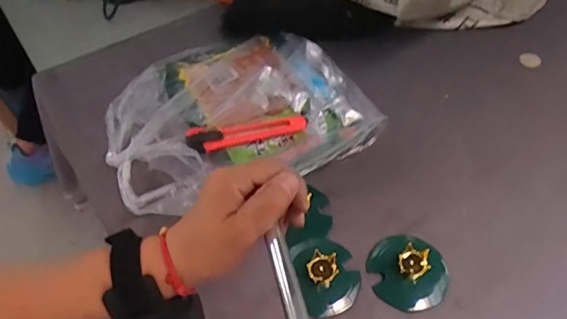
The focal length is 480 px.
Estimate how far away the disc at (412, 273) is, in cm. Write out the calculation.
Opposite edges: (366, 270), (447, 270)
True span ≈ 7.7 cm
Apparent span = 447 − 366 = 81 px
Depth = focal length × true span / apparent span = 480 × 7.7 / 81 = 45.6 cm
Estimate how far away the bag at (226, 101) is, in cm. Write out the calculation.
Opposite edges: (105, 161), (353, 81)
True span ≈ 29.4 cm
Apparent span = √((353 − 105)² + (161 − 81)²) = 261 px
Depth = focal length × true span / apparent span = 480 × 29.4 / 261 = 54.1 cm
